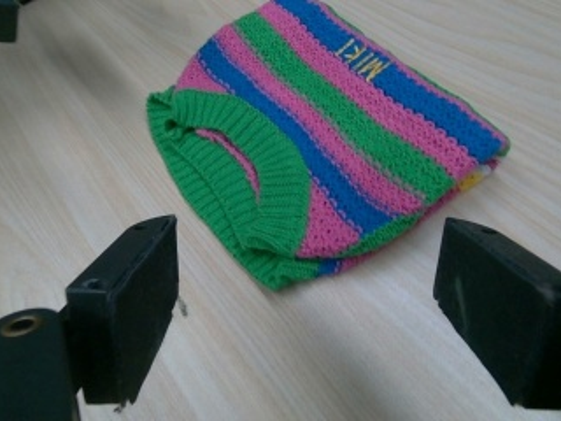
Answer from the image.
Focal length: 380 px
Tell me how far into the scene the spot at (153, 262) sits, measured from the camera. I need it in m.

about 0.078 metres

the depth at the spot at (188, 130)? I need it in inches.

about 8.4 inches

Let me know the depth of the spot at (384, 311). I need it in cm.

about 16.2 centimetres

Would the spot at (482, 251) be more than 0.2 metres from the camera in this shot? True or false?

false

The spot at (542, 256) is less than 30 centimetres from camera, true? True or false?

true

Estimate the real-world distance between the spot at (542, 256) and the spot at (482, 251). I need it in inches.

about 4.4 inches

